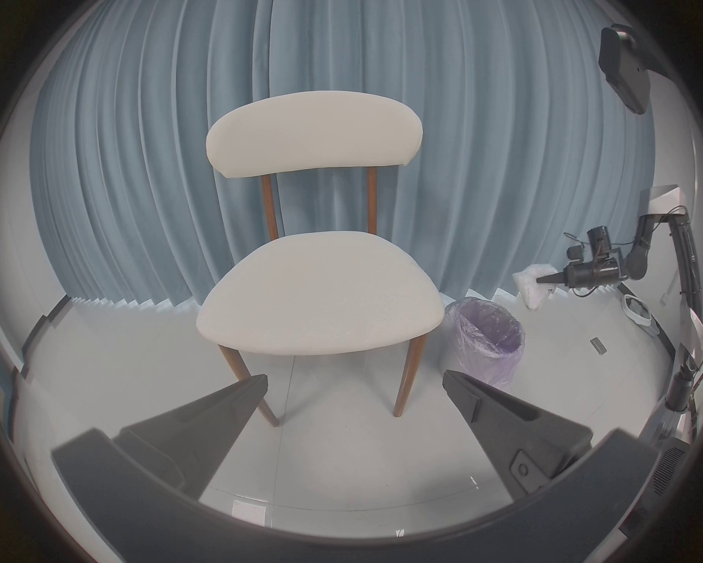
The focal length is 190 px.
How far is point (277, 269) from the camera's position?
0.35 metres

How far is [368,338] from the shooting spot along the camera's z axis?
0.24m

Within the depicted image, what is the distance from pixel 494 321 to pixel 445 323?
19.8cm

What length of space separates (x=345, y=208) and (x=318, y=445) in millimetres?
726

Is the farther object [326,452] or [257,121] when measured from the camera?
[326,452]

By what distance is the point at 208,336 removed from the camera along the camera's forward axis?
9.31 inches

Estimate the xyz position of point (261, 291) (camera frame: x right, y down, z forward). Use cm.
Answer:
(-14.5, 1.5, 29.4)

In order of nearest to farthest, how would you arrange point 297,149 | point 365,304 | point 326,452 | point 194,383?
point 365,304
point 297,149
point 326,452
point 194,383

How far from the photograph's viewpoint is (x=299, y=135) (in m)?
0.33

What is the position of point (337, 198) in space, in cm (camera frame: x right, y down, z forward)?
(-4.1, -26.1, 56.0)

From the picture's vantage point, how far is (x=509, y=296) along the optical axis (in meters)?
0.90

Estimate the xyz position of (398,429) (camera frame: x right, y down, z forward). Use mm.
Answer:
(141, 433, 466)

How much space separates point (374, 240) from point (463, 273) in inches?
22.20

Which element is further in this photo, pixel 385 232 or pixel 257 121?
pixel 385 232

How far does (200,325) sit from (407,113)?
55.2 cm

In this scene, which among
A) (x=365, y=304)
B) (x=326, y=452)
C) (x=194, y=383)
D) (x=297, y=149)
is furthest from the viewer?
(x=194, y=383)

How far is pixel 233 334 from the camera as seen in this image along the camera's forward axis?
9.14 inches

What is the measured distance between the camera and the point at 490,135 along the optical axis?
449mm

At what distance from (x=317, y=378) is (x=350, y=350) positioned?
458 mm

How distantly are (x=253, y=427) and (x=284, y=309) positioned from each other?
50.7cm

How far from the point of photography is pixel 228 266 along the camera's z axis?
2.445ft

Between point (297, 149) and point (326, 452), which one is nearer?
point (297, 149)

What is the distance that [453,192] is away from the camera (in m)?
0.55
